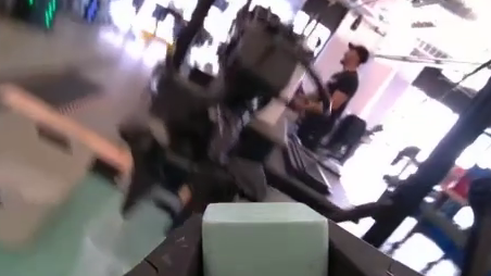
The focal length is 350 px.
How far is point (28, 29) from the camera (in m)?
3.848
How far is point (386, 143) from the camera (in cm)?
412.3
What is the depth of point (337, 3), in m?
4.042
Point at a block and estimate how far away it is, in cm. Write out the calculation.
Pixel: (264, 267)
Edges: (203, 274), (327, 274)
Size in the image = 327 - 203 = 124 px
Actual size ≈ 2.9 cm
Depth = focal length · actual size / size in the image = 350 · 2.9 / 124 = 8.2 cm
